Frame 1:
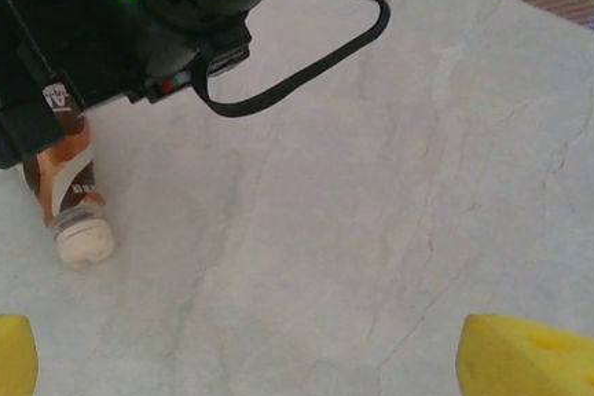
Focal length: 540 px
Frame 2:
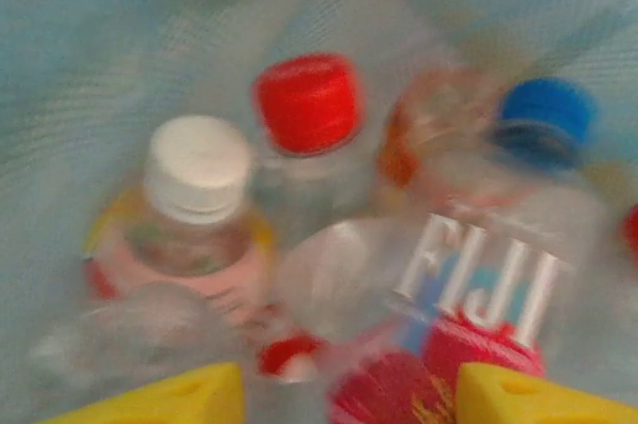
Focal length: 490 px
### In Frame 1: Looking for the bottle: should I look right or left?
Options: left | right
left

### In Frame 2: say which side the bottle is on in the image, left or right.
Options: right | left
left

